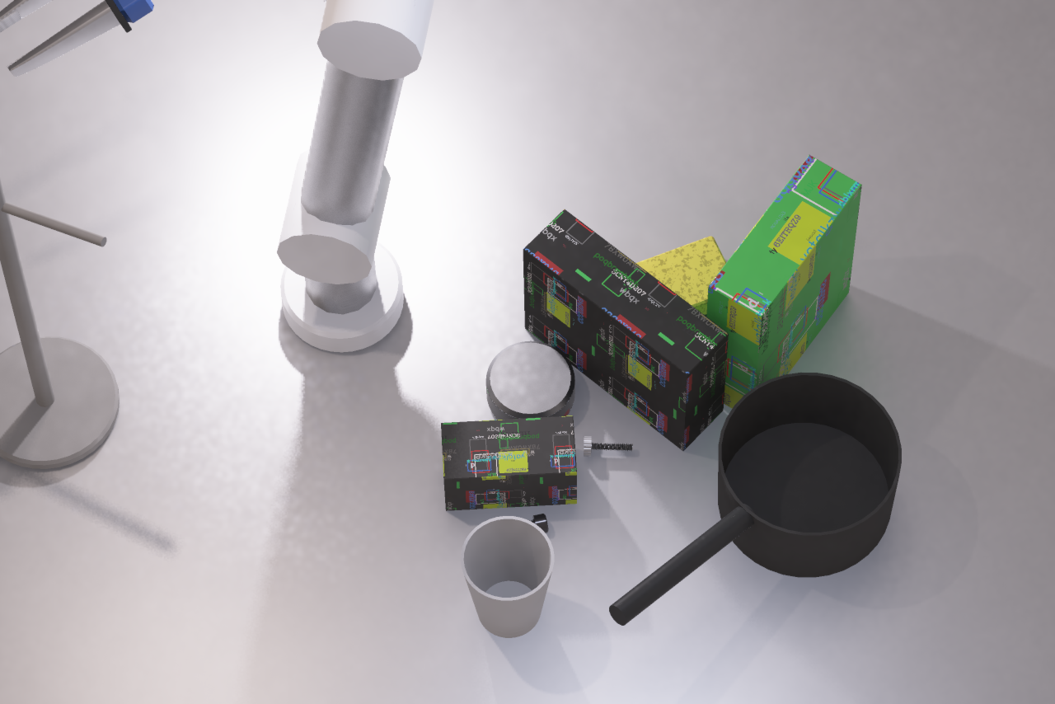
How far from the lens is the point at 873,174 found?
3.92 metres

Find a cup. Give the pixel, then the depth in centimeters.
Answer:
[508,573], 369.2 centimeters

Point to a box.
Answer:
(509, 463)

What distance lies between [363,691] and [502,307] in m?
0.42

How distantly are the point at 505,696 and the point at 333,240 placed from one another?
45.0 cm

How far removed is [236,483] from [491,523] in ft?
0.93

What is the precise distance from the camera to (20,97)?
3970 mm

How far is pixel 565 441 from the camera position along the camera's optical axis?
3702 millimetres

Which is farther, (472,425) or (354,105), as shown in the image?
(472,425)

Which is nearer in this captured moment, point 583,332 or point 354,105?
point 354,105

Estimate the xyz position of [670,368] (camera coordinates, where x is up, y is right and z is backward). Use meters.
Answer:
(-0.016, 0.132, -3.652)

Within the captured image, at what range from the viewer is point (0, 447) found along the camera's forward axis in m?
3.77

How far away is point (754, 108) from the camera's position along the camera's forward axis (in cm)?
395.4

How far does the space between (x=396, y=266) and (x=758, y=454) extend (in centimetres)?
39.6

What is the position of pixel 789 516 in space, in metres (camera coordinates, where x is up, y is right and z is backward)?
(-0.155, 0.247, -3.732)

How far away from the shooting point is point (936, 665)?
366.1 cm

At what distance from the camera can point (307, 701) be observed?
3651 millimetres

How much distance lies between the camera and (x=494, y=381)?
3769mm

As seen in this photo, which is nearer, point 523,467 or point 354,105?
point 354,105
